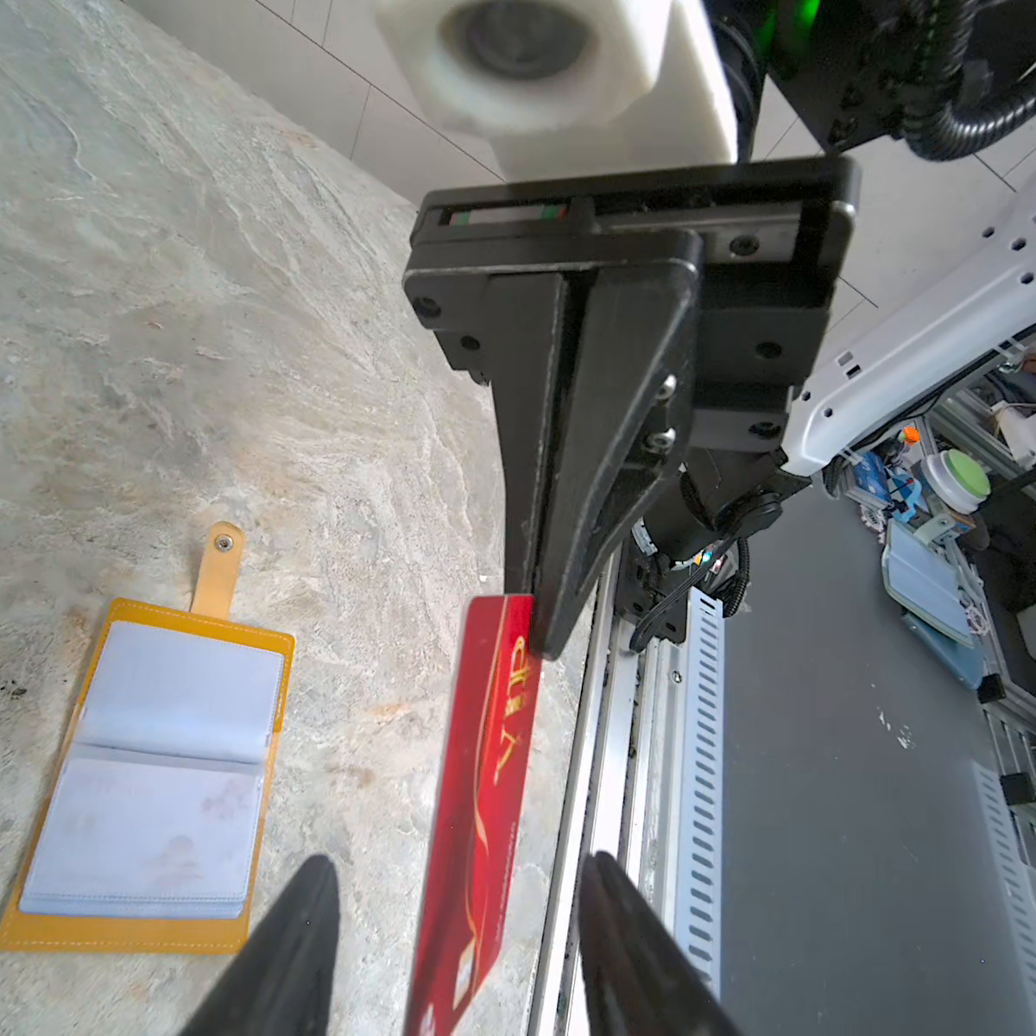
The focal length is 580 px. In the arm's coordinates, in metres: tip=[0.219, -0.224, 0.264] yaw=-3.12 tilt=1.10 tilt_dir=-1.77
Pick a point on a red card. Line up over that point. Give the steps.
Red card: pixel (476, 789)
Going straight down, the gripper lands at: (421, 895)
Error right in the picture ≈ 0.005 m
Error up in the picture ≈ 0.015 m
Picture right, in the arm's axes = (cos(yaw), sin(yaw)) = (cos(-3.12), sin(-3.12)) = (-1.000, -0.022)
Picture up, in the arm's axes = (-sin(yaw), cos(yaw)) = (0.022, -1.000)
Move = error right × picture right + error up × picture up = 0.005 × (-1.000, -0.022) + 0.015 × (0.022, -1.000) = (-0.005, -0.015) m
Target = tip + move = (0.219, -0.224) + (-0.005, -0.015) = (0.214, -0.239) m
Distance to move = √((-0.005)² + (-0.015)²) = 0.016 m
Lined up before the move (within 0.02 m)? 0.016 < 0.02, so yes
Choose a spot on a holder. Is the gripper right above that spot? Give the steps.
Holder: pixel (160, 771)
Going straight down, the gripper lands at: (421, 895)
Error right in the picture ≈ -0.057 m
Error up in the picture ≈ 0.071 m
Picture right, in the arm's axes = (cos(yaw), sin(yaw)) = (cos(-3.12), sin(-3.12)) = (-1.000, -0.022)
Picture up, in the arm's axes = (-sin(yaw), cos(yaw)) = (0.022, -1.000)
Move = error right × picture right + error up × picture up = -0.057 × (-1.000, -0.022) + 0.071 × (0.022, -1.000) = (0.059, -0.070) m
Target = tip + move = (0.219, -0.224) + (0.059, -0.070) = (0.278, -0.294) m
Distance to move = √(0.059² + (-0.070)²) = 0.092 m
Lined up (within 0.02 m)? 0.092 ≥ 0.02, so no
